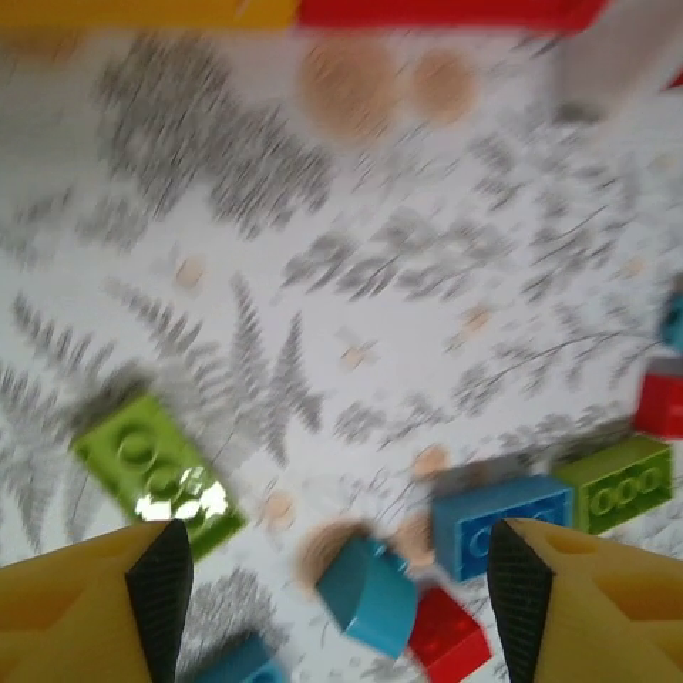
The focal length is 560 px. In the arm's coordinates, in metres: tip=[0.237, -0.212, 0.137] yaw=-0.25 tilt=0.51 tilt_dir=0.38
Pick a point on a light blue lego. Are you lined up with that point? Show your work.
Light blue lego: pixel (367, 591)
Where the gripper would land: (199, 387)
Gap right in the picture ≈ 0.056 m
Gap up in the picture ≈ -0.084 m
Picture right, in the arm's axes = (cos(yaw), sin(yaw)) = (cos(-0.25), sin(-0.25)) = (0.969, -0.247)
Picture up, in the arm's axes = (-sin(yaw), cos(yaw)) = (0.247, 0.969)
Move = gap right · picture right + gap up · picture up = 0.056 · (0.969, -0.247) + (-0.084) · (0.247, 0.969) = (0.034, -0.095) m
New position = tip + move = (0.237, -0.212) + (0.034, -0.095) = (0.271, -0.307) m
Length of the move = √(0.034² + (-0.095)²) = 0.101 m
Lined up (within 0.02 m)? 0.101 ≥ 0.02, so no
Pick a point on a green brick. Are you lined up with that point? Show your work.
Green brick: pixel (148, 466)
Where the gripper would land: (199, 387)
Gap right in the picture ≈ -0.021 m
Gap up in the picture ≈ -0.023 m
Picture right, in the arm's axes = (cos(yaw), sin(yaw)) = (cos(-0.25), sin(-0.25)) = (0.969, -0.247)
Picture up, in the arm's axes = (-sin(yaw), cos(yaw)) = (0.247, 0.969)
Move = gap right · picture right + gap up · picture up = -0.021 · (0.969, -0.247) + (-0.023) · (0.247, 0.969) = (-0.026, -0.017) m
New position = tip + move = (0.237, -0.212) + (-0.026, -0.017) = (0.211, -0.229) m
Length of the move = √((-0.026)² + (-0.017)²) = 0.031 m
Lined up (within 0.02 m)? 0.031 ≥ 0.02, so no
